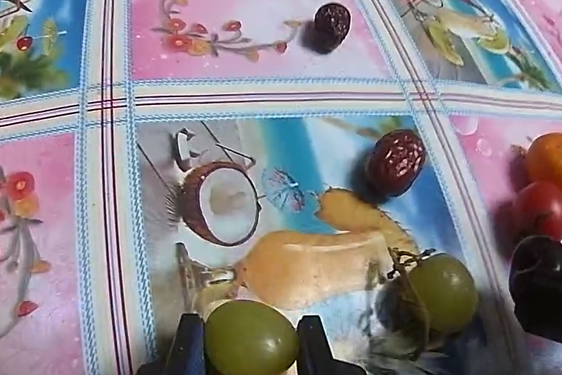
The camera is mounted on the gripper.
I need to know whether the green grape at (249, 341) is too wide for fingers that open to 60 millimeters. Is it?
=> no
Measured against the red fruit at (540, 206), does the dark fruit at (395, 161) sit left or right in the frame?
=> left
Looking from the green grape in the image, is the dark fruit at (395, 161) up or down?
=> up
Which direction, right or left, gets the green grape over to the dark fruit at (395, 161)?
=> right
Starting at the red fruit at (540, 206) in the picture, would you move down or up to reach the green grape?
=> down
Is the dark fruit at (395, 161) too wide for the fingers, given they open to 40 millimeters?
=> no
